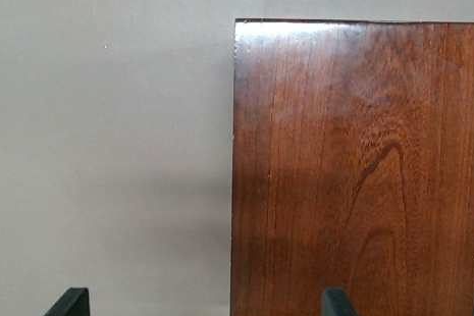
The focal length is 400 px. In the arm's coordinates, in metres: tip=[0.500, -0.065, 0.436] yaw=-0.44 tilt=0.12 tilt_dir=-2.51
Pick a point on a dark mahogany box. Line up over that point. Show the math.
Dark mahogany box: at (365, 187)
Where the gripper would land: (233, 166)
Offset right in the picture ≈ 0.131 m
Offset up in the picture ≈ -0.021 m
Picture right, in the arm's axes = (cos(yaw), sin(yaw)) = (cos(-0.44), sin(-0.44)) = (0.905, -0.426)
Picture up, in the arm's axes = (-sin(yaw), cos(yaw)) = (0.426, 0.905)
Move = offset right × picture right + offset up × picture up = 0.131 × (0.905, -0.426) + (-0.021) × (0.426, 0.905) = (0.110, -0.075) m
New position = tip + move = (0.500, -0.065) + (0.110, -0.075) = (0.610, -0.140) m
Length of the move = √(0.110² + (-0.075)²) = 0.133 m
Lined up before the move (within 0.02 m)? 0.133 ≥ 0.02, so no
